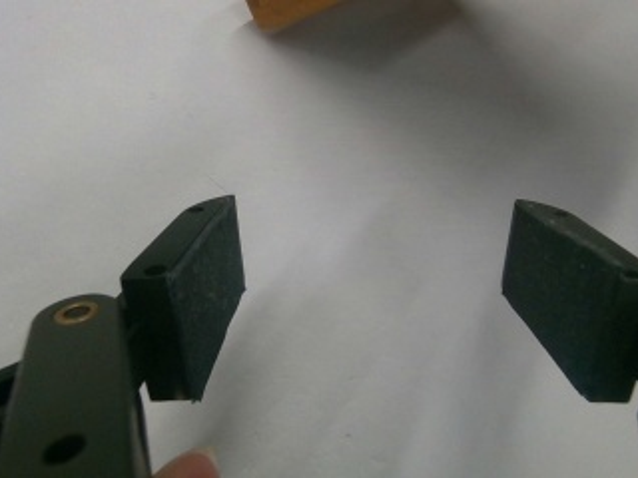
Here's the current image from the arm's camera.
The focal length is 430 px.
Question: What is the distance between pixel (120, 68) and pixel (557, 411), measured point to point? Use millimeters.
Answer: That's roughly 194 mm.

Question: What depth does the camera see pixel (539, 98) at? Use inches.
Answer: 7.6 in from the camera.

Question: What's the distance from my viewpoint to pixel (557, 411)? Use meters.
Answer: Depth: 0.124 m.

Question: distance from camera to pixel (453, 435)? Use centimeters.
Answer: I'd say 11.8 cm.

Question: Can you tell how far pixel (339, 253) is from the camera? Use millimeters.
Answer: I'd say 142 mm.

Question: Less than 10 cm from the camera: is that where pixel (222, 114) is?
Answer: nope

